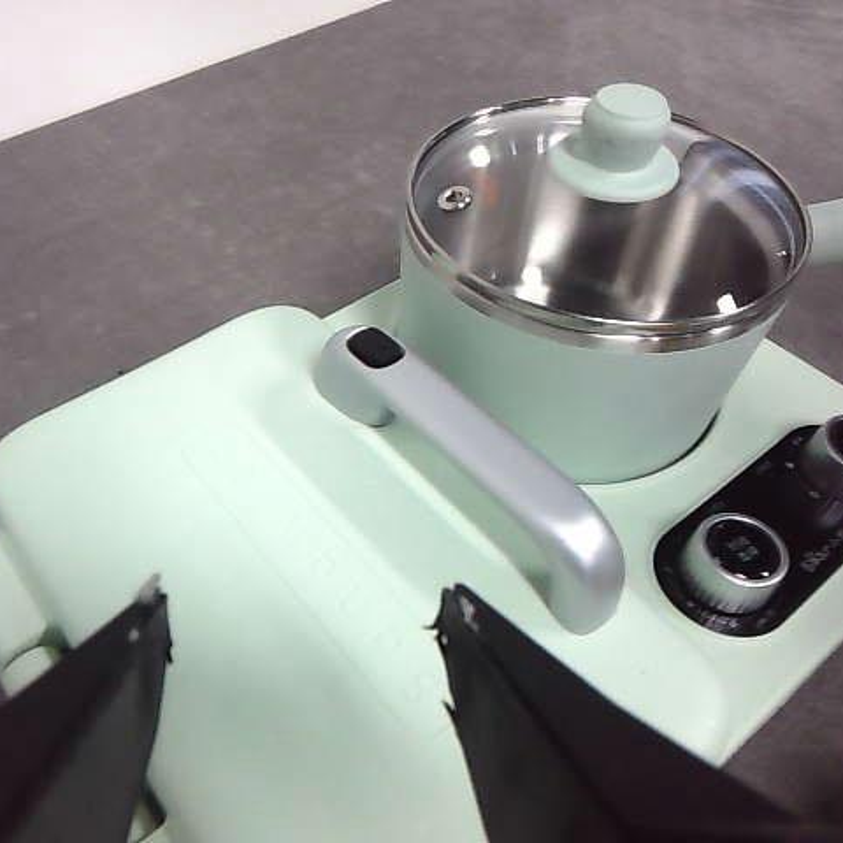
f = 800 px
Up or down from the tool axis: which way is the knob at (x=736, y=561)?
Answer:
Move down.
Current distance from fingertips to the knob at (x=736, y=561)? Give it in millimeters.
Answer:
236 millimeters.
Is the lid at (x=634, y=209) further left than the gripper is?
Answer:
No
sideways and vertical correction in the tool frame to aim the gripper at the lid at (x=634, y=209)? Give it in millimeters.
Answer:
The gripper should go 127 millimeters to the right and 39 millimeters up.
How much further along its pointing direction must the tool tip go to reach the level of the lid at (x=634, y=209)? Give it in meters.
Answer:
Looks like 0.218 meters.
